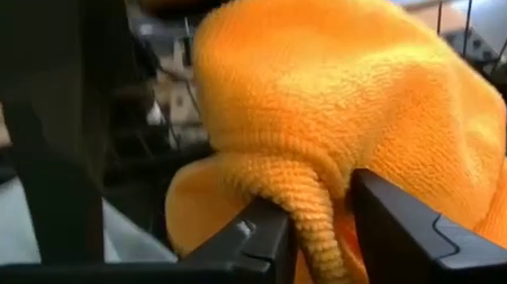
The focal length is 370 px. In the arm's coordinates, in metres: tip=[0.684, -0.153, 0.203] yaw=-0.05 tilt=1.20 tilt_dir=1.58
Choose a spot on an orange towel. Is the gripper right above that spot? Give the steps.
Orange towel: pixel (318, 247)
Spot straight below the gripper: (335, 191)
Offset right in the image ≈ -0.005 m
Offset up in the image ≈ -0.023 m
Image right, in the arm's axes = (cos(yaw), sin(yaw)) = (cos(-0.05), sin(-0.05)) = (0.999, -0.050)
Image up, in the arm's axes = (-sin(yaw), cos(yaw)) = (0.050, 0.999)
Move = offset right * image right + offset up * image up = -0.005 * (0.999, -0.050) + (-0.023) * (0.050, 0.999) = (-0.006, -0.023) m
Goal = tip + move = (0.684, -0.153) + (-0.006, -0.023) = (0.678, -0.176) m
Length of the move = sqrt((-0.006)^2 + (-0.023)^2) = 0.024 m
Lined up (within 0.02 m)? 0.024 >= 0.02, so no
